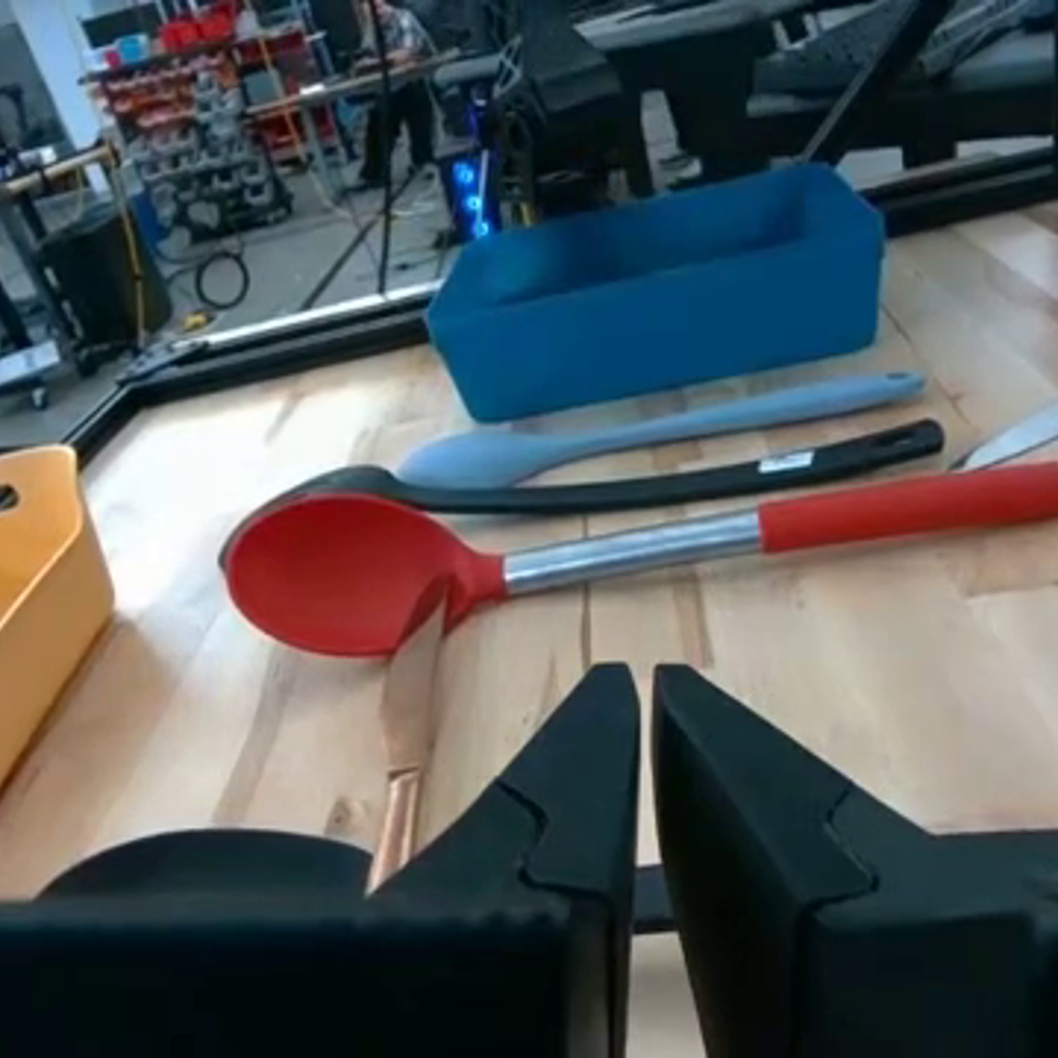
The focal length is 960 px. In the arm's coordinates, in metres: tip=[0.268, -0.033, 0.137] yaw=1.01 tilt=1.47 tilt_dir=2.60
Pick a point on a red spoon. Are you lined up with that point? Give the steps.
Red spoon: at (333, 559)
Spot straight below the gripper: below the image
Gap right in the image ≈ -0.120 m
Gap up in the image ≈ 0.248 m
Image right, in the arm's axes = (cos(yaw), sin(yaw)) = (cos(1.01), sin(1.01)) = (0.532, 0.847)
Image up, in the arm's axes = (-sin(yaw), cos(yaw)) = (-0.847, 0.532)
Move = gap right × image right + gap up × image up = -0.120 × (0.532, 0.847) + 0.248 × (-0.847, 0.532) = (-0.274, 0.030) m
Goal = tip + move = (0.268, -0.033) + (-0.274, 0.030) = (-0.006, -0.003) m
Length of the move = √((-0.274)² + 0.030²) = 0.276 m
Lined up (within 0.02 m)? 0.276 ≥ 0.02, so no
